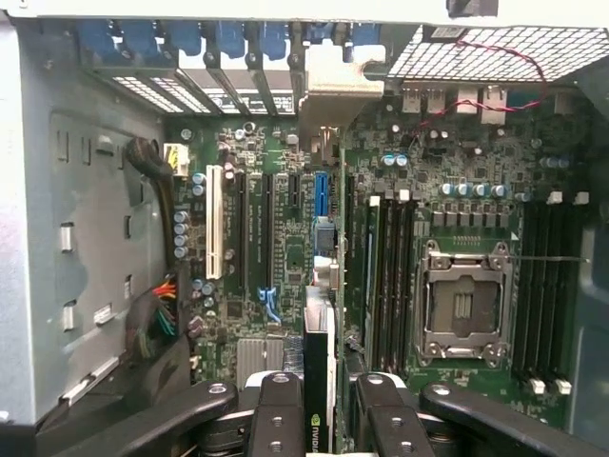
Q: How far back from the point at (87, 427) is the point at (405, 380) along the optical axis? Answer in a sentence.
A: The point at (405, 380) is 5.0 in farther back.
Q: camera distance: the point at (143, 194) less than the point at (530, 326)? Answer yes or no.
A: yes
Q: Okay, the point at (284, 331) versus the point at (30, 180): which one's closer to the camera? Tell me briefly.
A: Going with the point at (30, 180).
Q: Is it more than 21 in from the camera to the point at (193, 165)? Answer yes or no.
A: no
